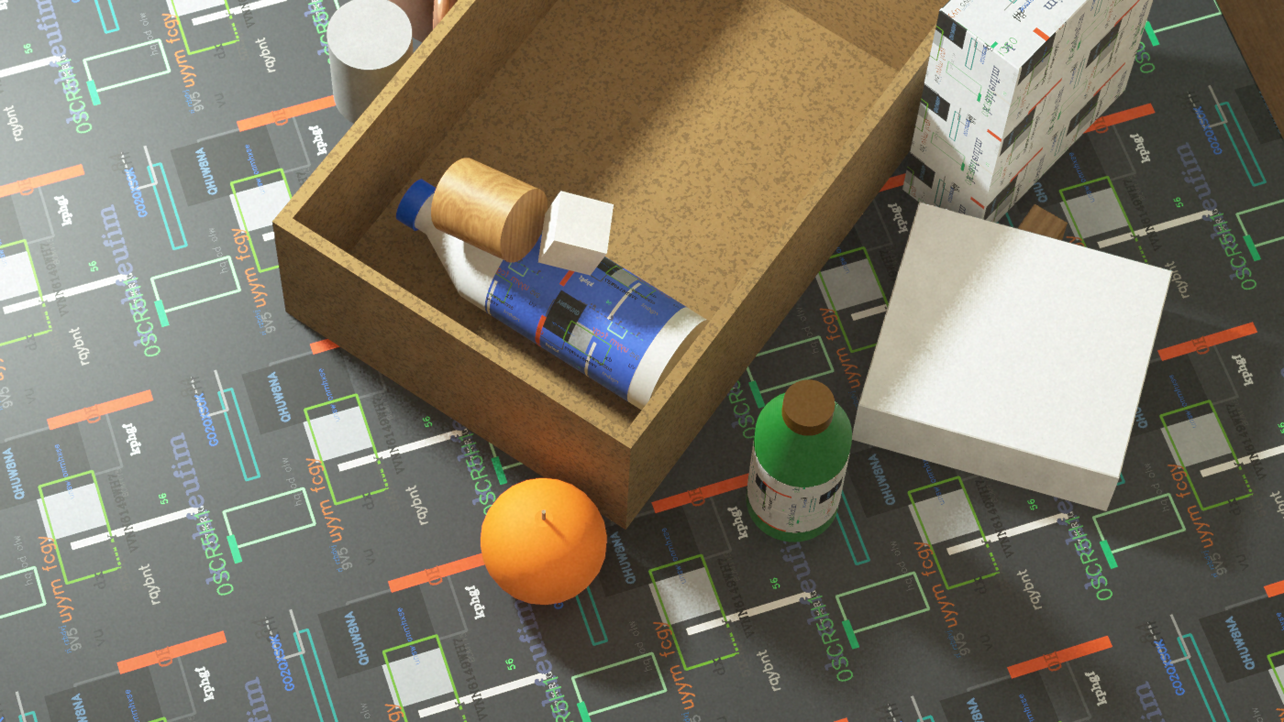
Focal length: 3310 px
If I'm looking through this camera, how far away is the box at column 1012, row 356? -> About 2.03 meters
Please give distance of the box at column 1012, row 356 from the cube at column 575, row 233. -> About 0.28 meters
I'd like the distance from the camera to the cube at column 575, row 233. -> About 1.98 meters
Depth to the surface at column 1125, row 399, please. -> About 2.02 meters
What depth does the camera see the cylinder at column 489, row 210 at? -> About 1.98 meters
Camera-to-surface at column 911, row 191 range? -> About 2.13 meters
